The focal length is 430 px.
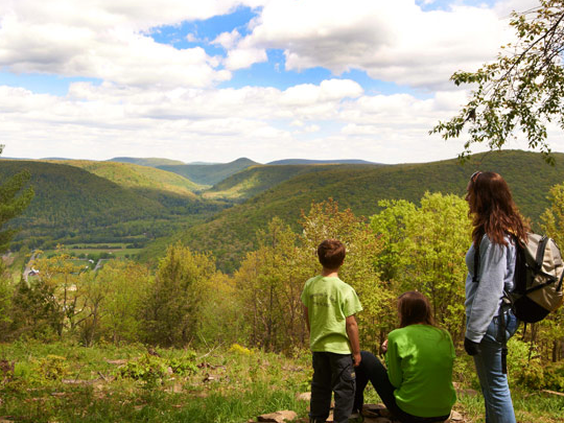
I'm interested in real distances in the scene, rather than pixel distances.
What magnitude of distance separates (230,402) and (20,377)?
4010 millimetres

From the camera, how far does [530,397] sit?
7.05m

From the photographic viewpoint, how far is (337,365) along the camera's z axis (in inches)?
170

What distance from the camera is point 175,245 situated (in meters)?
37.8

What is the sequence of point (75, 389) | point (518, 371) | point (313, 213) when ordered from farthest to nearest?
point (313, 213), point (518, 371), point (75, 389)

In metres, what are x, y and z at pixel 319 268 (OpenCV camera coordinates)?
(1.70, 2.86, 22.35)

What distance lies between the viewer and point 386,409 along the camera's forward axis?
488 cm

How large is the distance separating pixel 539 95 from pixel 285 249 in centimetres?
2003

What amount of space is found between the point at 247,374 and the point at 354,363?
4.28 m

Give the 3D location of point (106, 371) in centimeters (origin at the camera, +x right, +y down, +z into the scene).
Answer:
(-358, 324, 844)

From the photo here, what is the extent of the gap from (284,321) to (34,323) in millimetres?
17690

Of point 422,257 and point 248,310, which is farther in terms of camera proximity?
point 248,310

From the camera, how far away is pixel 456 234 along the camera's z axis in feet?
78.0

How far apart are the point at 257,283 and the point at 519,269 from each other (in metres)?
29.4

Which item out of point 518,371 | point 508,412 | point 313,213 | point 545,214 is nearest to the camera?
point 508,412

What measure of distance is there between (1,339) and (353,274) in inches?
751

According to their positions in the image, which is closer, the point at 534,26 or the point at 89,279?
the point at 534,26

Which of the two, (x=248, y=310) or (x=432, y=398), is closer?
(x=432, y=398)

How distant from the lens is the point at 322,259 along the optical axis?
4401 mm

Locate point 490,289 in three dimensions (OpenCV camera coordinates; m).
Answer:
(1.65, 0.63, 3.86)

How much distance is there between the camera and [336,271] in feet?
14.7

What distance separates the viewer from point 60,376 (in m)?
7.36

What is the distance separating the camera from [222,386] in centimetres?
696
